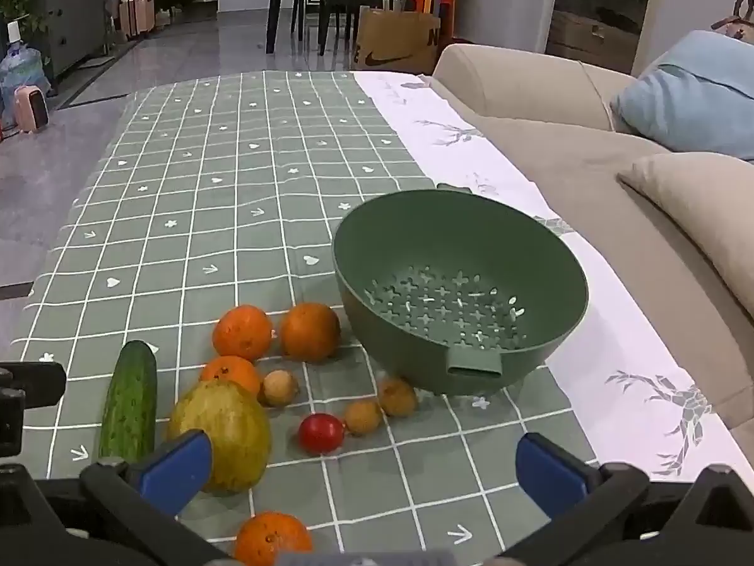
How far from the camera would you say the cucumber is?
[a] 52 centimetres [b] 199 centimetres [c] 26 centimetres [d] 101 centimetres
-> c
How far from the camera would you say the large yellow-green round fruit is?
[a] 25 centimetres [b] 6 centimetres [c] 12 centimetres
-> a
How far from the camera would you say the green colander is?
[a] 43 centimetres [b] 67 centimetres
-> a
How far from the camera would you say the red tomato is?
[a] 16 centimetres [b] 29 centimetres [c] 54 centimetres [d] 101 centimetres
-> b
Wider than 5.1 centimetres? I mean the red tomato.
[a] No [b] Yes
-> a
